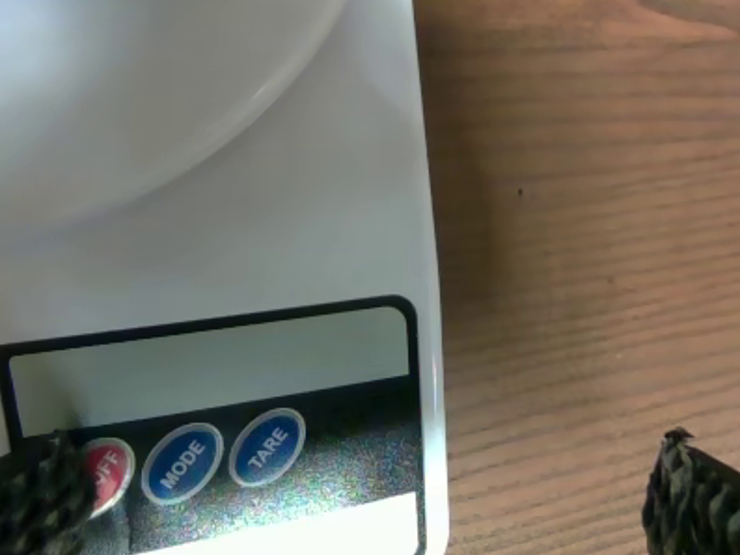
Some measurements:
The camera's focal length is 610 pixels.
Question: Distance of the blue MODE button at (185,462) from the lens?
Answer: 0.102 meters

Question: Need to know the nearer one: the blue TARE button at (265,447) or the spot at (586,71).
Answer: The blue TARE button at (265,447)

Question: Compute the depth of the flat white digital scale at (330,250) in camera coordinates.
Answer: 0.105 meters

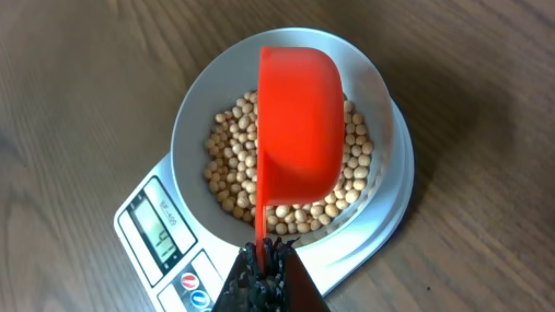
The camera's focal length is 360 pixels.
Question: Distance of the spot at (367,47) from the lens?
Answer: 0.265 meters

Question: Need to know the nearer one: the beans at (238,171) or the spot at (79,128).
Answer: The beans at (238,171)

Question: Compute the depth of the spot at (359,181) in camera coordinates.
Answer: 0.199 meters

